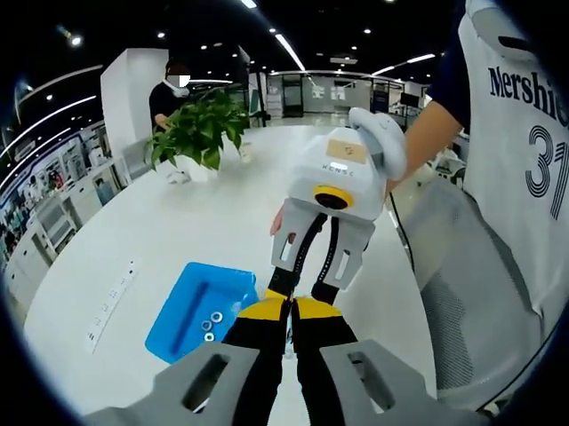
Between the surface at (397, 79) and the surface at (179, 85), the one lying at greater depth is the surface at (397, 79).
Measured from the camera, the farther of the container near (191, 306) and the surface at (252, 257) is the surface at (252, 257).
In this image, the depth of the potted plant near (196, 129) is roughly 1.6 ft.
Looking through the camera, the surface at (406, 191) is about 6.9 ft away.
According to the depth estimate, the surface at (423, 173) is 8.4 ft from the camera.
